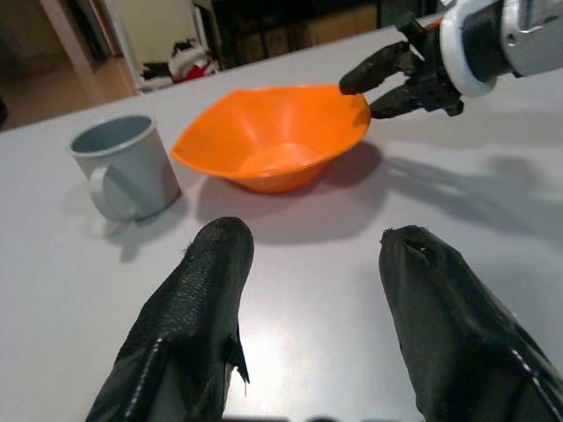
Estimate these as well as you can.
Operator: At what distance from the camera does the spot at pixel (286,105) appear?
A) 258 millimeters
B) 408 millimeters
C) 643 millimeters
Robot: B)
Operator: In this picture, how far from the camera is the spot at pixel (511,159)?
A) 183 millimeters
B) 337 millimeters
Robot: B)
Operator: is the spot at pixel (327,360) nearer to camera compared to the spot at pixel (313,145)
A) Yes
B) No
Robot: A)
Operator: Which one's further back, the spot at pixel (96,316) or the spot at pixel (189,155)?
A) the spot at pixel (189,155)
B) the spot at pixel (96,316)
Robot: A)
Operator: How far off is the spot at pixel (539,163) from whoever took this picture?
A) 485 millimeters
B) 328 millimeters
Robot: B)
